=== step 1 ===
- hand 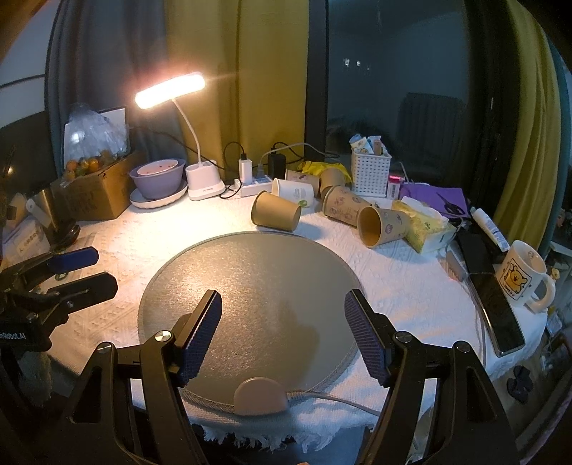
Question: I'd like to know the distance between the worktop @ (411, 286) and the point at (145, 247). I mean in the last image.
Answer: ~48.0 cm.

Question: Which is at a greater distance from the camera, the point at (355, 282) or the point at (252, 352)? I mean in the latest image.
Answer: The point at (355, 282).

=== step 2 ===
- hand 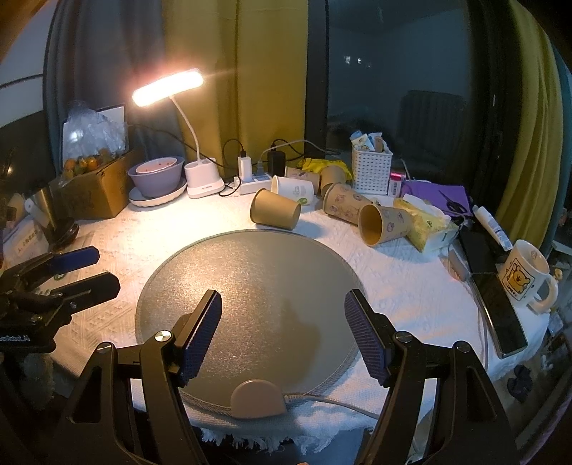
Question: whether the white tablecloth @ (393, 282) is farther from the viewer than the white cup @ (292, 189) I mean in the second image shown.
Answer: No.

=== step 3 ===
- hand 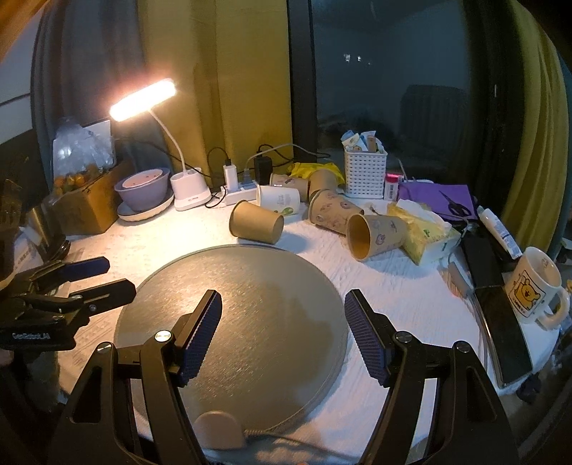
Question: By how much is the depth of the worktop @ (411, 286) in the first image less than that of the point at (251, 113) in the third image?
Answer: 19.6 cm.

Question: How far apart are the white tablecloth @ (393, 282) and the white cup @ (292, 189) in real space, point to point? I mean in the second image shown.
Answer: ~27.4 cm.

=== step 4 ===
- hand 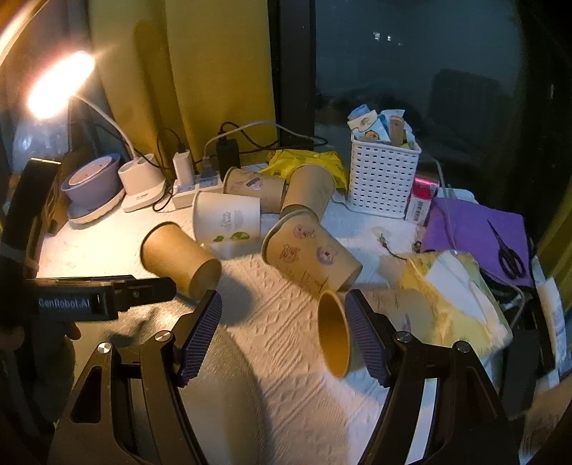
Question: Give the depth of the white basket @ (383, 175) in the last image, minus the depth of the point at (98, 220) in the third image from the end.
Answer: -16.1 cm.

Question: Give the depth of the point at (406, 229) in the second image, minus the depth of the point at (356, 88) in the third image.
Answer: -16.9 cm.

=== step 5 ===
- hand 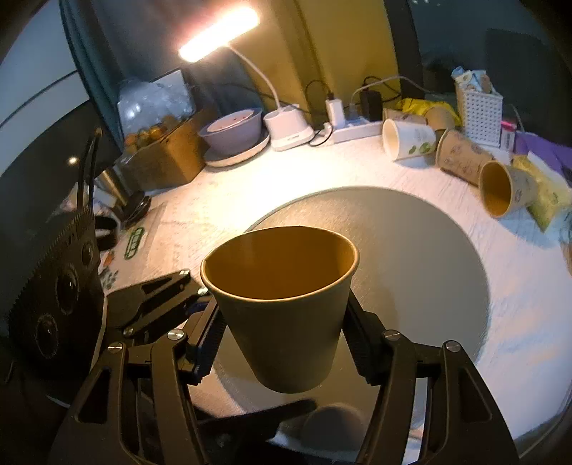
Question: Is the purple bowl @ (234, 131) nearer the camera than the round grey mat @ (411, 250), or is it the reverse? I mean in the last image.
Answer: The round grey mat.

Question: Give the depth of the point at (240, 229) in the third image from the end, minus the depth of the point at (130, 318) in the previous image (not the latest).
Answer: 18.0 cm.

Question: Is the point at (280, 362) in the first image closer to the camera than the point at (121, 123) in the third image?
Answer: Yes.

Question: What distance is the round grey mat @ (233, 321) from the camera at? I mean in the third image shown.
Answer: ~25.4 cm.

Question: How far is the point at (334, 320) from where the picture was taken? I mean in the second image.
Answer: ~24.7 cm.

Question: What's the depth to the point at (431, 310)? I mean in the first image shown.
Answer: ~24.9 cm.

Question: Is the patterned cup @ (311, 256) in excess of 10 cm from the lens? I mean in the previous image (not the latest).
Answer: Yes.

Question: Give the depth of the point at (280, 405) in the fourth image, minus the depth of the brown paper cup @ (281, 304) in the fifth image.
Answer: 7.2 cm.

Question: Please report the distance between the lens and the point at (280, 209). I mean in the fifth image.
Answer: ~33.0 cm.

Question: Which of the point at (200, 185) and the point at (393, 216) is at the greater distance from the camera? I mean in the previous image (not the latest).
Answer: The point at (200, 185).

